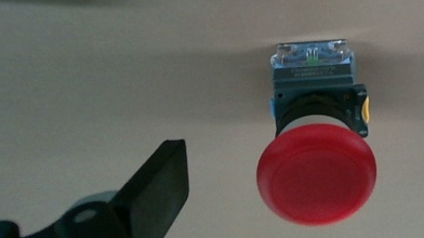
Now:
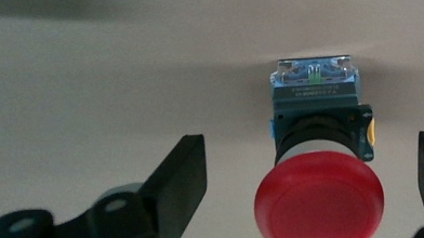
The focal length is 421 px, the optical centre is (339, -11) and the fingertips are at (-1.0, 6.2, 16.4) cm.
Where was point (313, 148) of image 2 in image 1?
[311, 121]
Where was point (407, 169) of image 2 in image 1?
[400, 146]
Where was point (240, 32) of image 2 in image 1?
[241, 18]
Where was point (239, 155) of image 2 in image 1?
[240, 134]
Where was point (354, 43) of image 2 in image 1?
[350, 28]
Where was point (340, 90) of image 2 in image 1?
[336, 71]
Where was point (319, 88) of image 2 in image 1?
[317, 69]
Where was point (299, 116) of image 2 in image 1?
[297, 95]
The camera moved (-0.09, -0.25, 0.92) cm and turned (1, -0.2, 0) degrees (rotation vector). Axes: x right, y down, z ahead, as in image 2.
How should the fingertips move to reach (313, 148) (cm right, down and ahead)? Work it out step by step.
In image 1: (311, 121)
Lens distortion: small
With the camera's turn undone = (311, 121) rotated by (-1, 0.2, 0) degrees = (312, 129)
Shift in y = 129 - 148 = -19 px
Pixels from centre = 129 - (-11) = 140 px
Depth = (focal length * move down - pixels from centre * move ahead) / shift = (421 * (-0.25) - 140 * 0.92) / (-19) = (-105.25 - 128.8) / (-19) = -234.05 / (-19) = 12.3 cm
Right of the camera = (x - centre x) * depth / focal length = (313 - 339) * 12.3 / 421 = -0.8 cm
Down from the camera = (y - centre y) * depth / focal length = (148 - (-11)) * 12.3 / 421 = 4.6 cm
From the fingertips = (right, down, depth) - fingertips = (-0.8, 4.6, 12.3) - (-1.0, 6.2, 16.4) = (0.2, -1.6, -4.1) cm
Is that point where the fingertips would close? no
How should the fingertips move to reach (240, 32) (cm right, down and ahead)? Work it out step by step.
In image 1: (241, 18)
Lens distortion: small
With the camera's turn undone = (241, 18) rotated by (-1, 0.2, 0) degrees = (242, 25)
Shift in y = 25 - 32 = -7 px, too small to triangulate
Depth by eye ≈ 18.4 cm
Right of the camera = (x - centre x) * depth / focal length = (240 - 339) * 18.4 / 421 = -4.3 cm
Down from the camera = (y - centre y) * depth / focal length = (32 - (-11)) * 18.4 / 421 = 1.9 cm
From the fingertips = (right, down, depth) - fingertips = (-4.3, 1.9, 18.4) - (-1.0, 6.2, 16.4) = (-3.3, -4.3, 2.0) cm
Is that point where the fingertips would close? no
